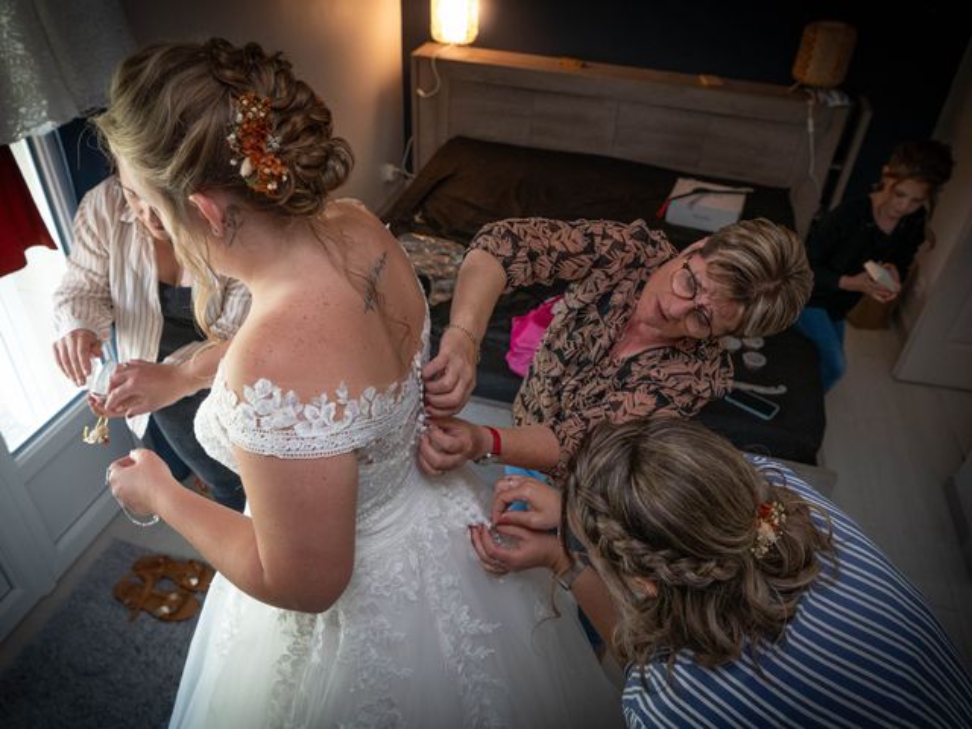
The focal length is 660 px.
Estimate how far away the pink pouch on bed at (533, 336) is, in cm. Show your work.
Edge pixels: (555, 296), (518, 377)
Real size ≈ 28.8 cm
Size in the image = sqrt((555 - 518)^2 + (377 - 296)^2) = 89 px
Distance = focal length * real size / size in the image = 660 * 28.8 / 89 = 213.6 cm
